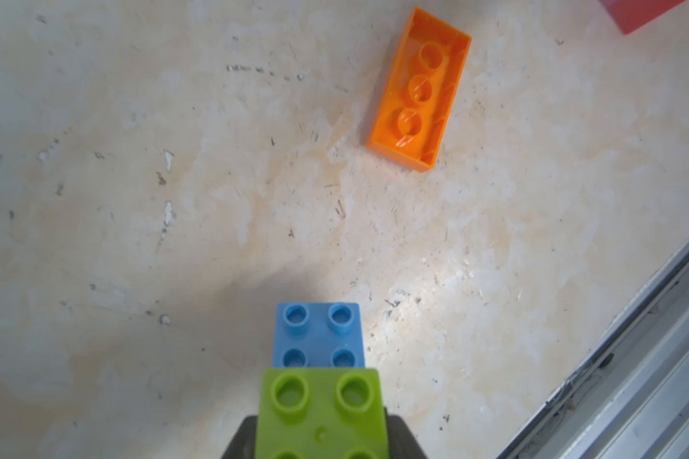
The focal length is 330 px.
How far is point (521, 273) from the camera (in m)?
0.171
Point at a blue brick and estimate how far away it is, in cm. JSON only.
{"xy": [319, 335], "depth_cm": 10.7}
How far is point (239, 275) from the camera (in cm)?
14.3
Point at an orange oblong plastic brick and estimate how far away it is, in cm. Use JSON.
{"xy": [416, 100], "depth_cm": 14.7}
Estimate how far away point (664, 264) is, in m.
0.191
